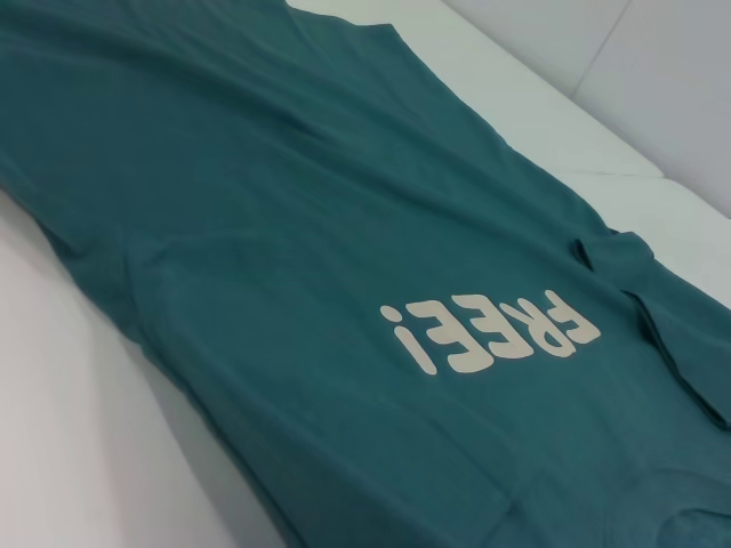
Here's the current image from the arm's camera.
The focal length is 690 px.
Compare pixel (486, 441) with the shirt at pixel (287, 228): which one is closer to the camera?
pixel (486, 441)
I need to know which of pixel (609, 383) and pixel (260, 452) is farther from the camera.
pixel (609, 383)
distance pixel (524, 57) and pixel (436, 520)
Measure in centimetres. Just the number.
90.1
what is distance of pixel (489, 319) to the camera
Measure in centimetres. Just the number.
41.8
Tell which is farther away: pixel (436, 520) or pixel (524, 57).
pixel (524, 57)
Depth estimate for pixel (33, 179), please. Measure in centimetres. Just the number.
33.8
